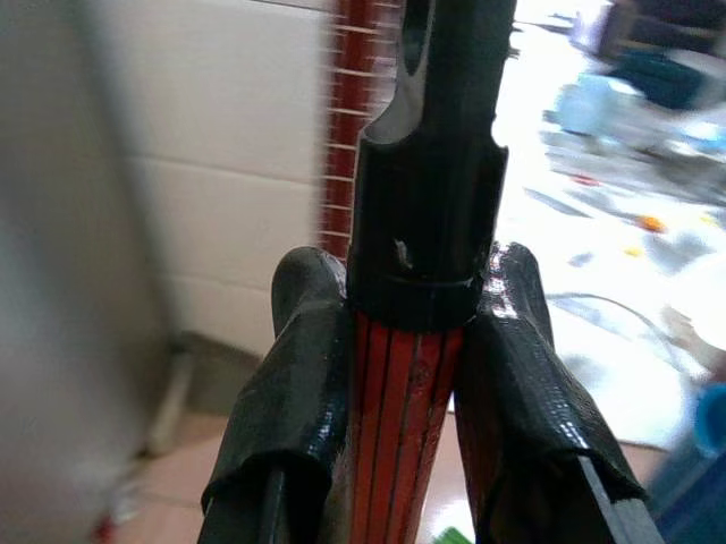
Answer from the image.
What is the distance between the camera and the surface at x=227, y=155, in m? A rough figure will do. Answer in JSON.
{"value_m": 0.69}
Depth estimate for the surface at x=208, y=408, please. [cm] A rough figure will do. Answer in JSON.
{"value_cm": 94}
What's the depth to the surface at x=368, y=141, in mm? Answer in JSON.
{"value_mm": 66}
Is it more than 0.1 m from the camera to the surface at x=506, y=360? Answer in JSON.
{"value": false}
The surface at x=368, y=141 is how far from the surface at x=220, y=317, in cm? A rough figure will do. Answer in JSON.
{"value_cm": 91}
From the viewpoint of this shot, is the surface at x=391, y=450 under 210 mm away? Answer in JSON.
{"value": true}
